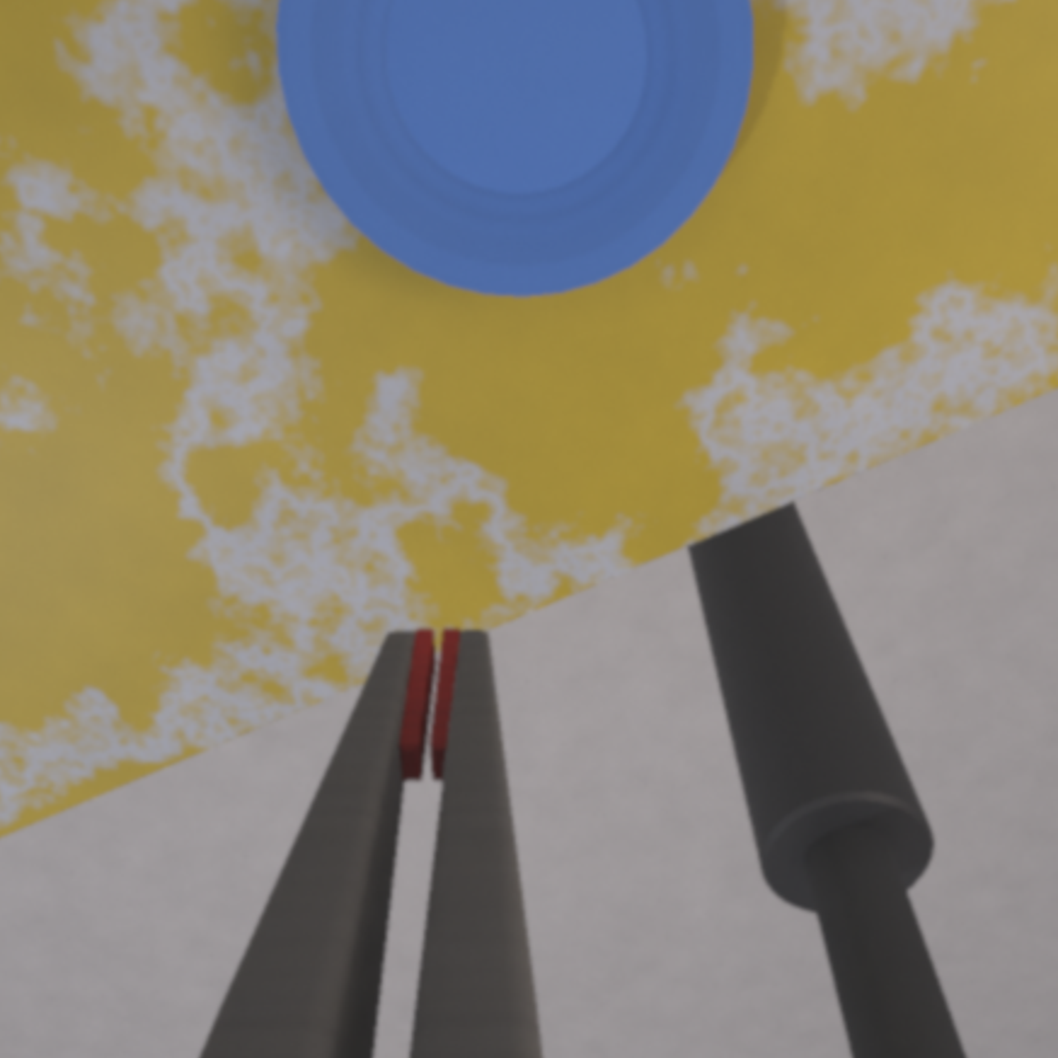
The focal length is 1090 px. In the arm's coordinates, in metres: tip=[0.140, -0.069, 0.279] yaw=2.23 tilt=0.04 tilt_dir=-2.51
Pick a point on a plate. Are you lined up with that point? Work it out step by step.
Plate: pixel (516, 93)
Spot straight below the gripper: (504, 141)
Error right in the picture ≈ 0.005 m
Error up in the picture ≈ 0.016 m
Picture right, in the arm's axes = (cos(yaw), sin(yaw)) = (cos(2.23), sin(2.23)) = (-0.612, 0.790)
Picture up, in the arm's axes = (-sin(yaw), cos(yaw)) = (-0.790, -0.612)
Move = error right × picture right + error up × picture up = 0.005 × (-0.612, 0.790) + 0.016 × (-0.790, -0.612) = (-0.016, -0.006) m
New position = tip + move = (0.140, -0.069) + (-0.016, -0.006) = (0.124, -0.075) m
Length of the move = √((-0.016)² + (-0.006)²) = 0.017 m
Lined up (within 0.02 m)? 0.017 < 0.02, so yes
